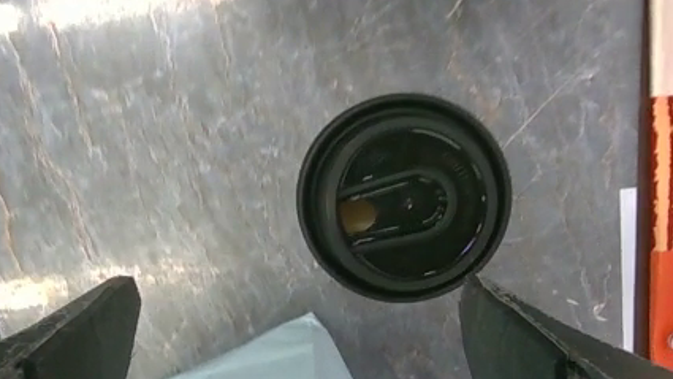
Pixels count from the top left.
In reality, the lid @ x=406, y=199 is 8.8 centimeters wide.
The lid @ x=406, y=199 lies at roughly 25.0 centimeters from the camera.
